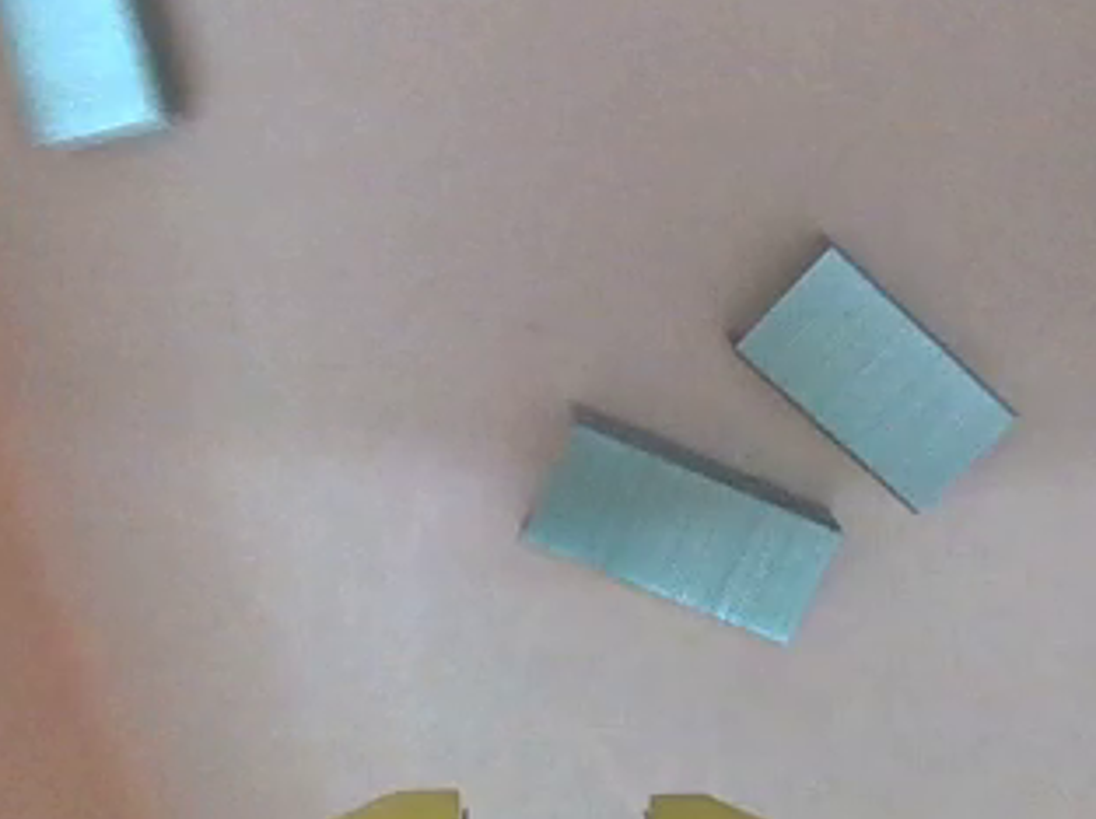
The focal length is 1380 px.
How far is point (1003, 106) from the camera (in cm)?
12.0
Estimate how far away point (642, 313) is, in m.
0.125
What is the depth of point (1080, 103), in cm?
12.0
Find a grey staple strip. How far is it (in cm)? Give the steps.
Location: (835, 341)
Endpoints: (782, 296), (968, 466)
Apparent span = sqrt((968 - 782)**2 + (466 - 296)**2) = 252 px
Actual span ~ 2.3 cm
Depth = focal length * actual span / apparent span = 1380 * 2.3 / 252 = 12.6 cm
